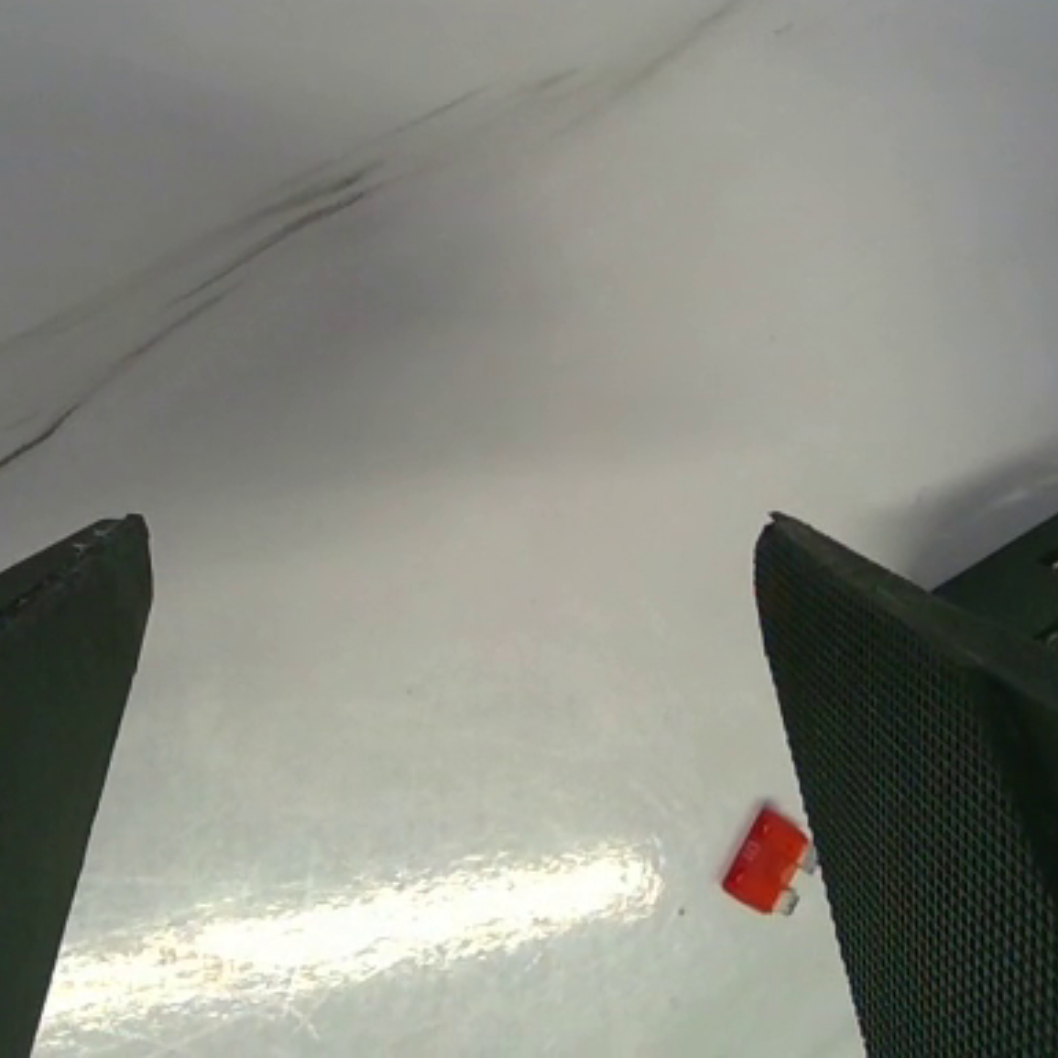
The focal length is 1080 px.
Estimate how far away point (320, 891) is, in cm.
18.9
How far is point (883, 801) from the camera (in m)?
0.101
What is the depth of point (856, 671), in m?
0.108
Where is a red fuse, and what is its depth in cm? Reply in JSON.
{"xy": [776, 850], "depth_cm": 22.2}
